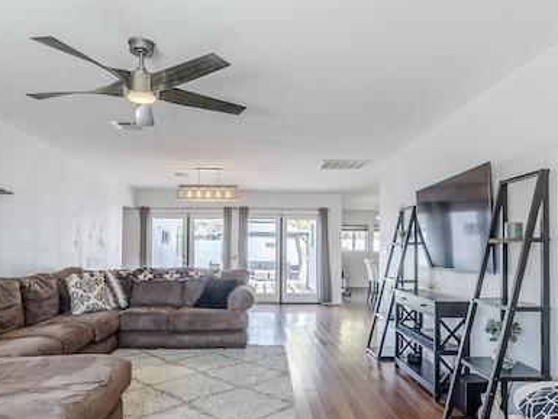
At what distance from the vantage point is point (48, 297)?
4.31 metres

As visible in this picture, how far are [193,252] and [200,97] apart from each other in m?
6.60

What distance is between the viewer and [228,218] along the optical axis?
886 centimetres

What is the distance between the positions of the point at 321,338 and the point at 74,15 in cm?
455

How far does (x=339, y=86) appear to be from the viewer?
3231 millimetres

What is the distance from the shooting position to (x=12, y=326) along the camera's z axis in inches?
146

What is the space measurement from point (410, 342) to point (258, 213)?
5.32 meters

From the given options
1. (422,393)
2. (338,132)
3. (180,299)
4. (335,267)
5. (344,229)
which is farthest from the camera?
(344,229)

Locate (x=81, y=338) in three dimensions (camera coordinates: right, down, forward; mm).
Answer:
(-1890, 1247, 3859)

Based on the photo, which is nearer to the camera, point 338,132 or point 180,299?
point 338,132

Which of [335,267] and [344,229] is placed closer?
[335,267]

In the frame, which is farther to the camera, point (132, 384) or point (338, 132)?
point (338, 132)

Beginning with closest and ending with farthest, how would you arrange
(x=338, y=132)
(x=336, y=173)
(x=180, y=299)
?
(x=338, y=132)
(x=180, y=299)
(x=336, y=173)

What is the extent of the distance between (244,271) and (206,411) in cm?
292

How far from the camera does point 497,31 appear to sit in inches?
96.1

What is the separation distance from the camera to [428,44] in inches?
102

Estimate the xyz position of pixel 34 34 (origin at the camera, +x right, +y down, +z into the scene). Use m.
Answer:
(-1.46, -1.03, 2.52)

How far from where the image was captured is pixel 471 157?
11.6 ft

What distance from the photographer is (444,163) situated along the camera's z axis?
4.07 meters

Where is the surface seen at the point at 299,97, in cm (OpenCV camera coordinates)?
(17, -92, 348)

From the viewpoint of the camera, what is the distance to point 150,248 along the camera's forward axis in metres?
8.79

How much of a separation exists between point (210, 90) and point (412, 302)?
2628mm

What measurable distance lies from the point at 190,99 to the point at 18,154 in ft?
9.85
